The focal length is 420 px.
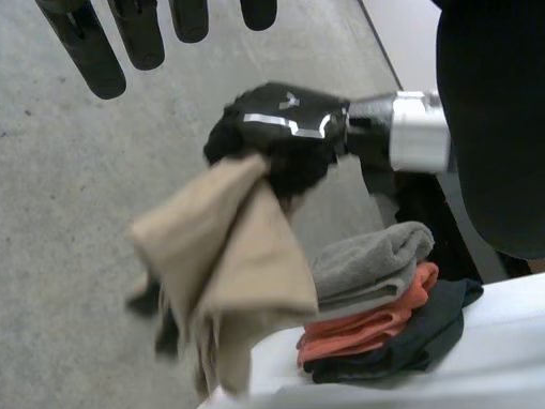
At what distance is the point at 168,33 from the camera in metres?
1.049

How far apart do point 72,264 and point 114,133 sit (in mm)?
280

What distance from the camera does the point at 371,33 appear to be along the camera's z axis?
2527 millimetres

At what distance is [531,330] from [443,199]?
130.0 centimetres

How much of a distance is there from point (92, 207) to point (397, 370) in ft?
1.831

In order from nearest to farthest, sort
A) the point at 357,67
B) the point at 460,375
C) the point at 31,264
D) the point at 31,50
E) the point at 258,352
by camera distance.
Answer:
the point at 460,375
the point at 31,264
the point at 31,50
the point at 258,352
the point at 357,67

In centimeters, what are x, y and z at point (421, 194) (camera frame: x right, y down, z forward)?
(64.9, -4.5, 183.1)

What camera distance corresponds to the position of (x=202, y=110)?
3.473 ft

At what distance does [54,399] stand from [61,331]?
93mm

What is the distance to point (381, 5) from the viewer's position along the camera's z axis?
2.445 metres

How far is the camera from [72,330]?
644 millimetres

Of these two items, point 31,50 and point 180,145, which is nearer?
point 31,50

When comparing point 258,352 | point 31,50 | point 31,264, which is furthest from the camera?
point 258,352

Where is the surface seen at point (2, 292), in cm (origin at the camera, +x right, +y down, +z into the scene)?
(-37.8, 12.4, 58.7)

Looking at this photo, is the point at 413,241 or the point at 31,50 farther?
the point at 31,50

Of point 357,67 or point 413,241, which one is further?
point 357,67

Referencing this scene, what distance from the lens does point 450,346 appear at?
558 mm

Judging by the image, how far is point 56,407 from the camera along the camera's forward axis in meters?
0.594

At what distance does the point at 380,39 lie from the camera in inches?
98.30

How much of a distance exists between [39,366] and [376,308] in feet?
1.564

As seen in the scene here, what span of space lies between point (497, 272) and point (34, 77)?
1.674 metres

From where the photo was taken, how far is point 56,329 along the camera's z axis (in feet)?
2.058

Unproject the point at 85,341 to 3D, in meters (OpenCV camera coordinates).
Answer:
(-0.290, 0.211, 0.653)
